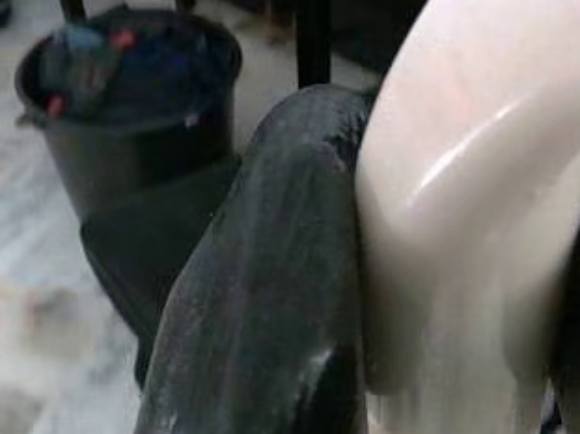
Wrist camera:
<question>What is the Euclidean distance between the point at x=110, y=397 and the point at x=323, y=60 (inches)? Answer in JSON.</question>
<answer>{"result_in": 19.0}</answer>
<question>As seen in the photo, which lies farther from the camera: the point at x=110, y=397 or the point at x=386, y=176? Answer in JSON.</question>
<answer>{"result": "point at x=110, y=397"}</answer>
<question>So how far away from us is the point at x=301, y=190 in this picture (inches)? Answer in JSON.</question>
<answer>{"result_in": 2.7}</answer>
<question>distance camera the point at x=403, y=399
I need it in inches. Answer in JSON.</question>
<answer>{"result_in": 3.2}</answer>
